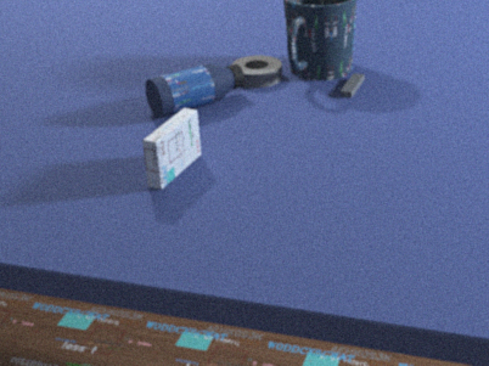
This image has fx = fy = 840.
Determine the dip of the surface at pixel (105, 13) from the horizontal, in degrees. approximately 0 deg
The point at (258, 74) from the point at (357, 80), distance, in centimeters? approximately 13 cm
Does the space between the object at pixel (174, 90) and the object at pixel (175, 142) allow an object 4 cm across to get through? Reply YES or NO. YES
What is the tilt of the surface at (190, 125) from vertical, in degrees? approximately 1 deg
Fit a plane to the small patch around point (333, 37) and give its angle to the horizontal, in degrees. approximately 86 deg
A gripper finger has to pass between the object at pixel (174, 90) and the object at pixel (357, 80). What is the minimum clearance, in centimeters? approximately 12 cm
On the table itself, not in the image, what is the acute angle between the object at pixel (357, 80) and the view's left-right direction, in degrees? approximately 67 deg
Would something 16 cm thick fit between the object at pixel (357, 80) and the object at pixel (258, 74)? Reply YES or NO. NO
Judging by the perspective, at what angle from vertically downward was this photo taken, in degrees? approximately 60 deg
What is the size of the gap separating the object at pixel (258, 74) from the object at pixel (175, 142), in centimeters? approximately 18 cm
